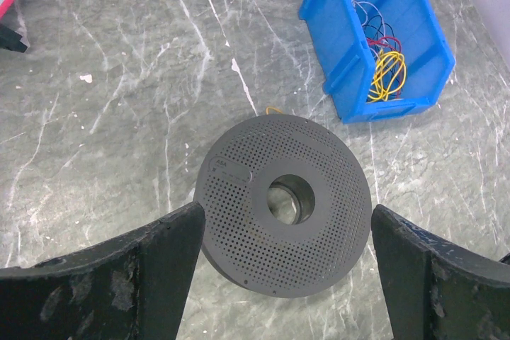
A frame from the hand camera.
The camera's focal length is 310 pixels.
The axial distance from the jaws to the bin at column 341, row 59 is 291 mm.
The axial distance from the jaws to the spool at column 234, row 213 is 78 mm.
The off-center distance of the spool from the gripper centerline is 59 mm left.
Measured against the claw, the bin lies right.
